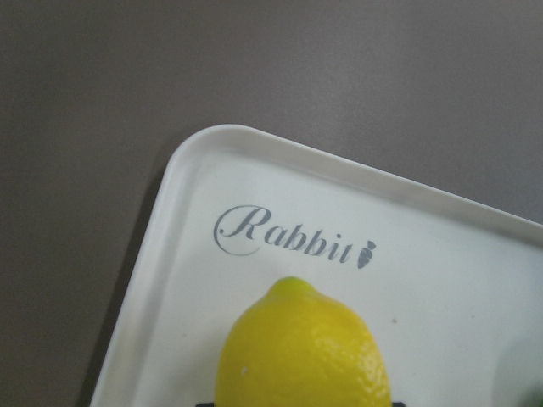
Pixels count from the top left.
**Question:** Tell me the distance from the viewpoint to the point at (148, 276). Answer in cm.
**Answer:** ~17.3 centimetres

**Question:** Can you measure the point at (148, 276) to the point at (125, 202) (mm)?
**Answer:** ~37 millimetres

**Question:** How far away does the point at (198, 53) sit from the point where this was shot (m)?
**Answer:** ~0.218 metres

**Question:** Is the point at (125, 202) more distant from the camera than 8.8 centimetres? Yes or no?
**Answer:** Yes

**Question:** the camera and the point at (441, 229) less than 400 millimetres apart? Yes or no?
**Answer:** Yes

